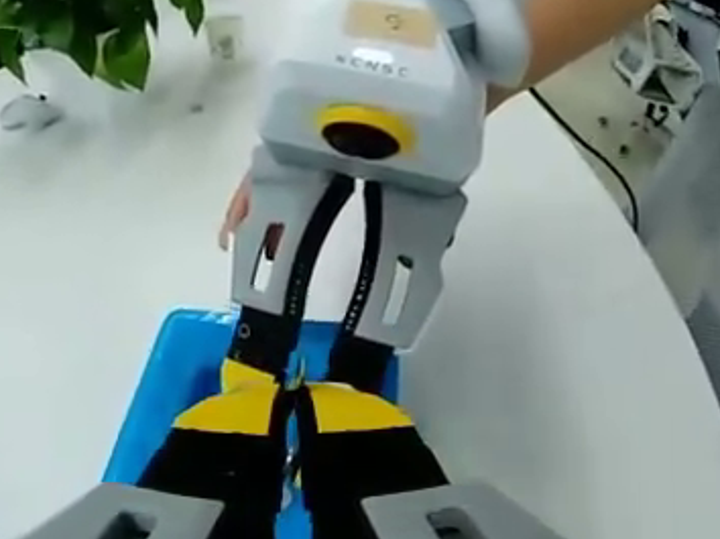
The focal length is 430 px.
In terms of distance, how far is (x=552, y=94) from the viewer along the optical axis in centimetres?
266.0

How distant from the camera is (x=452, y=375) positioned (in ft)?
0.860

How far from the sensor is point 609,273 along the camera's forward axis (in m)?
0.326

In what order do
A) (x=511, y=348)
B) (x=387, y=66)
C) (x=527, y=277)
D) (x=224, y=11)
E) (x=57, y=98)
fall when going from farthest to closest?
(x=224, y=11) → (x=57, y=98) → (x=527, y=277) → (x=511, y=348) → (x=387, y=66)

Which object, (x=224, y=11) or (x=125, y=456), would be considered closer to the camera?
(x=125, y=456)

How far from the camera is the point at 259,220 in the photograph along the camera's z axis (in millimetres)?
163

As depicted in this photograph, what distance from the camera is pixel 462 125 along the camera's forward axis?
109 mm

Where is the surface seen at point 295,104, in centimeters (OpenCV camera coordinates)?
(-1.7, -4.4, 10.7)

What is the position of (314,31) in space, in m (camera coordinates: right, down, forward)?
(-0.010, -0.060, 0.097)

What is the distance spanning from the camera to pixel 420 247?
0.161 metres

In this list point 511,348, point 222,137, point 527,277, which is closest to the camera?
point 511,348

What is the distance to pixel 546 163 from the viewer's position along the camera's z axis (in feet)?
1.454

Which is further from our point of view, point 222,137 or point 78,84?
point 78,84

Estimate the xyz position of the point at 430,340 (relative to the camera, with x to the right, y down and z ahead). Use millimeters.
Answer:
(47, 48, 280)

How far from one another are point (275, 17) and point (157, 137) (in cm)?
64.3

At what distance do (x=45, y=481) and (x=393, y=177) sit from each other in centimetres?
24.9

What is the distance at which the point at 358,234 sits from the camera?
0.352 m

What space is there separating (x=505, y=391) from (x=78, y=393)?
26.7cm

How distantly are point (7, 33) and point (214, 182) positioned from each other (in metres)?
0.316

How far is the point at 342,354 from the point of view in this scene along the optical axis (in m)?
0.157

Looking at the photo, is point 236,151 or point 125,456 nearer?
point 125,456

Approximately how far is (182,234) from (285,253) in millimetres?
216

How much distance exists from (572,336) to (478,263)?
0.315 feet
